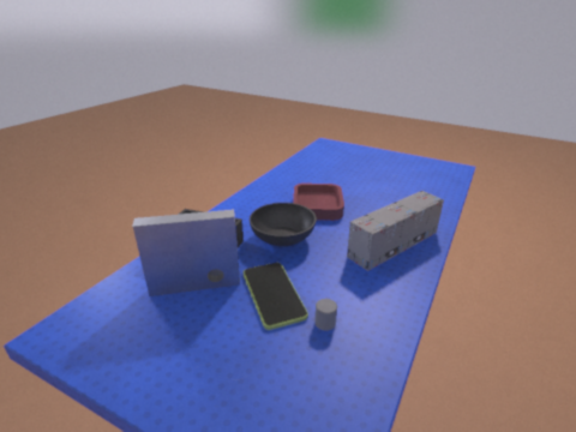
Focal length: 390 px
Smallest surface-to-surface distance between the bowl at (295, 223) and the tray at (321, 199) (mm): 23 millimetres
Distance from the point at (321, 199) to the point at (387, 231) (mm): 260 millimetres
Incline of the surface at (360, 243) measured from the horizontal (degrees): 90 degrees
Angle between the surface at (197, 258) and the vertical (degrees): 0 degrees
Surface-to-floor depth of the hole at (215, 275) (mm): 17 millimetres
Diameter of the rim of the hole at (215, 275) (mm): 26 millimetres
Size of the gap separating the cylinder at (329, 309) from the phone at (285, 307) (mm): 11 millimetres
